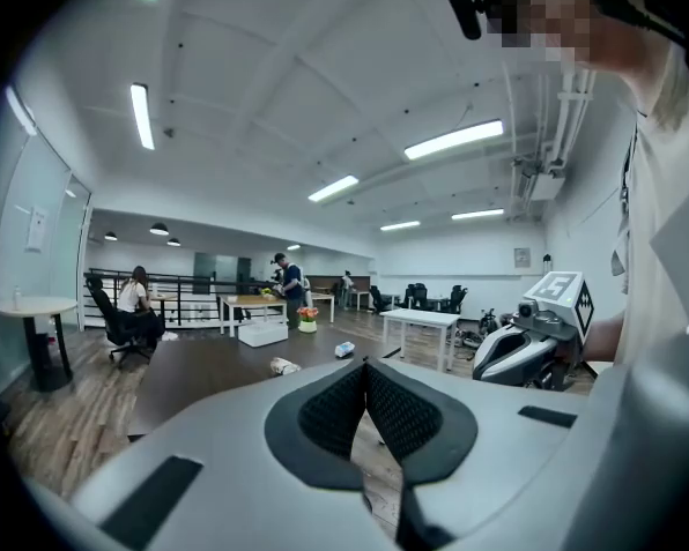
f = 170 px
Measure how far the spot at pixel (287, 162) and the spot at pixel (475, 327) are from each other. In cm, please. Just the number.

617.9

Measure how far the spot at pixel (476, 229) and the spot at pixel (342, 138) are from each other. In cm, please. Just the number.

452.7

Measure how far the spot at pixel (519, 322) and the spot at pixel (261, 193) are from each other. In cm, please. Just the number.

480.6

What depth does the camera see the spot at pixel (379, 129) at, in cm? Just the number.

241.4

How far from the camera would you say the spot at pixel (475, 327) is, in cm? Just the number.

387.1

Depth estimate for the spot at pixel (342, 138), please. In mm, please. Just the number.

2718

